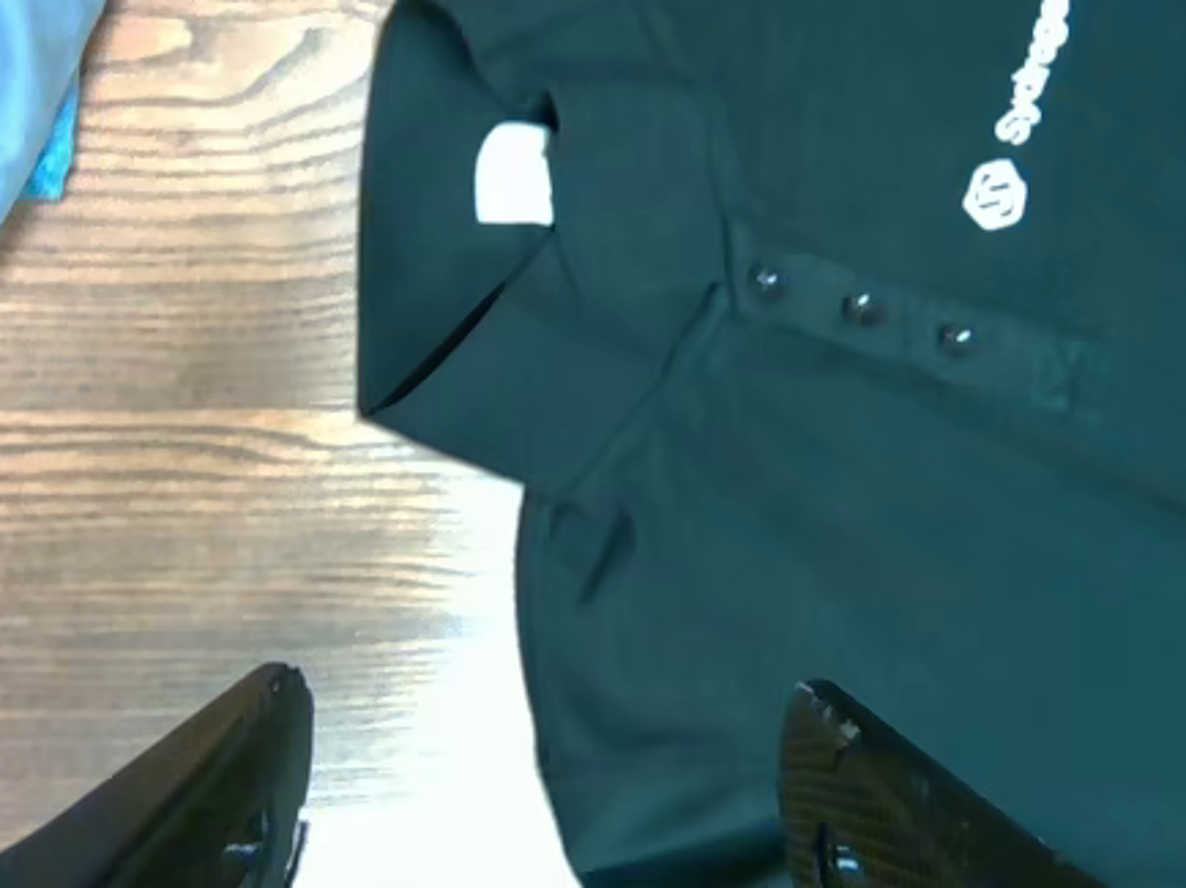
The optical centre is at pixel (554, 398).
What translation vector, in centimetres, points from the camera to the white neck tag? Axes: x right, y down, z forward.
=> (-1.2, -6.7, 28.4)
